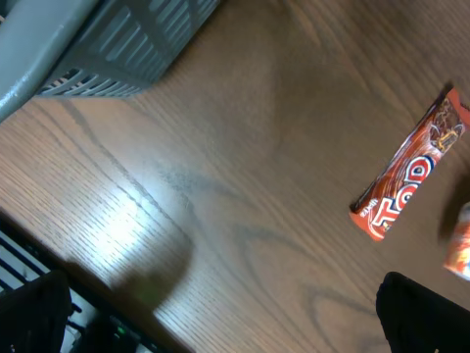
am i left of the red-brown chocolate bar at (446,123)
Yes or no?
Answer:
yes
How far past the fingertips, in the pointing direction, is the red-brown chocolate bar? Tell me briefly.
Answer:
27.2 cm.
